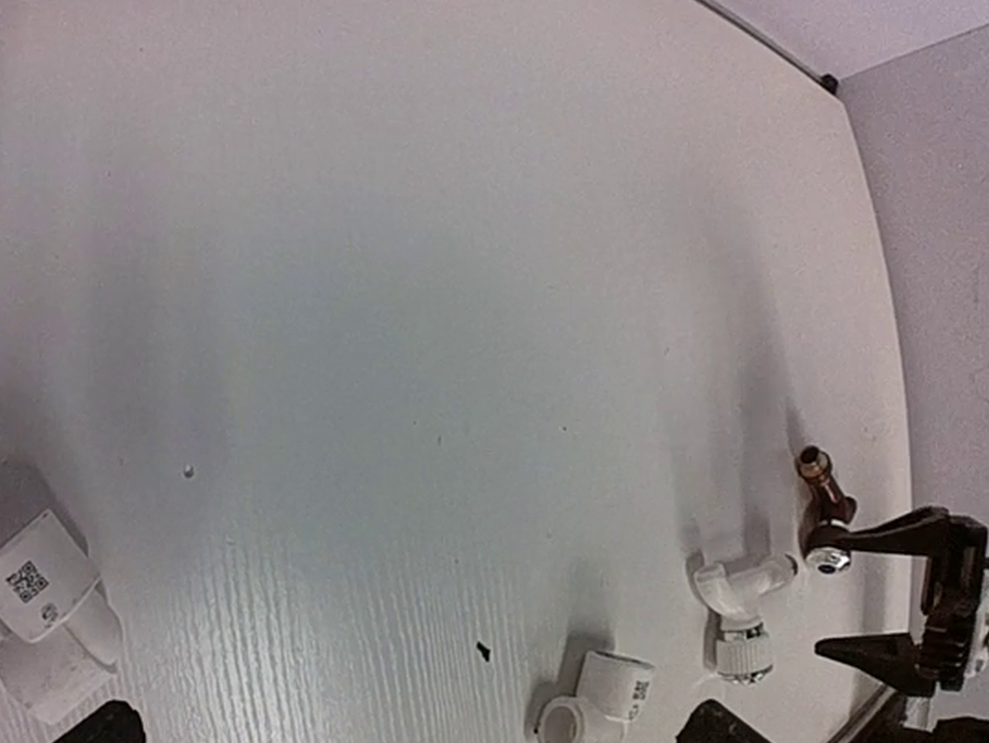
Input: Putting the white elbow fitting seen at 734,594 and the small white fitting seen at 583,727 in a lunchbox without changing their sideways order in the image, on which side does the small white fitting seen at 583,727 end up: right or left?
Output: Left.
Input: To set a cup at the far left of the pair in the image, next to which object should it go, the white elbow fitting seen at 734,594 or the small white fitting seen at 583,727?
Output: The small white fitting.
